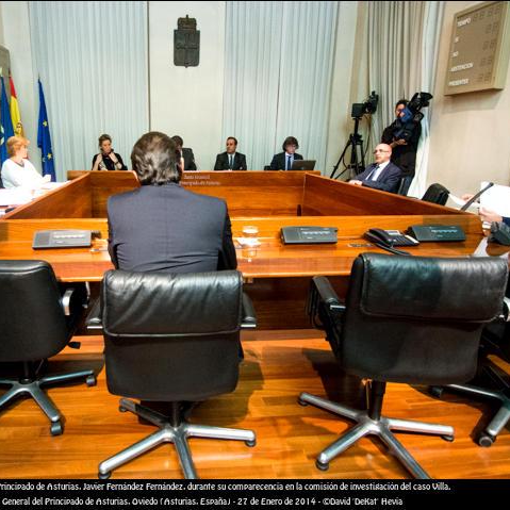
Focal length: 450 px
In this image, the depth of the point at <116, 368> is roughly 2.04 meters.
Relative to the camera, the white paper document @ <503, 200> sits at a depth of 2.83 meters.
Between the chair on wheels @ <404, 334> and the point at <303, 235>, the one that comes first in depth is the chair on wheels @ <404, 334>.
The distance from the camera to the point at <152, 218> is 2.14 meters.
